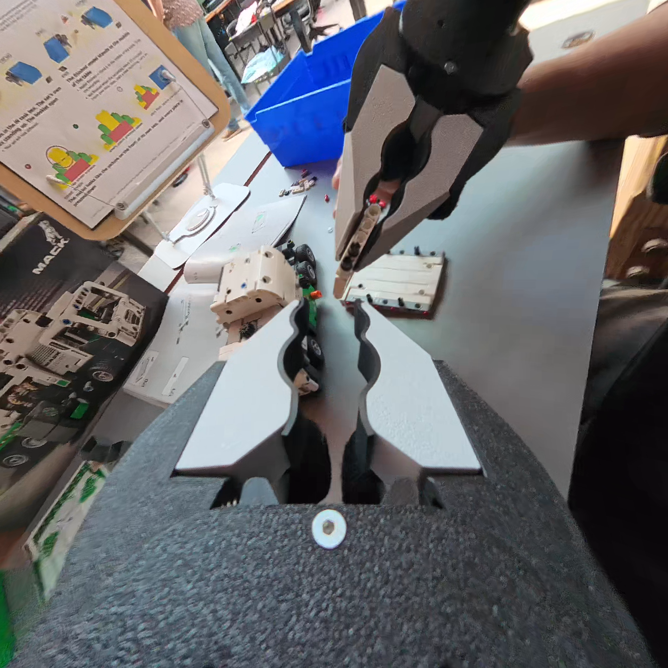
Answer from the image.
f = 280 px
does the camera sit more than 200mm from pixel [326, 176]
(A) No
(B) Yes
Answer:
B
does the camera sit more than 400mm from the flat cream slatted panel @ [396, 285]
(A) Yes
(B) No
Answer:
B
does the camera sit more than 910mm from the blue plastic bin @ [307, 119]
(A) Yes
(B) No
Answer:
B
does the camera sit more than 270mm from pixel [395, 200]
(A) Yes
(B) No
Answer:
B
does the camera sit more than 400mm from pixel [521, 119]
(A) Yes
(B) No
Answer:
B
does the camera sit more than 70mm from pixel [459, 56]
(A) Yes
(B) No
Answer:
A
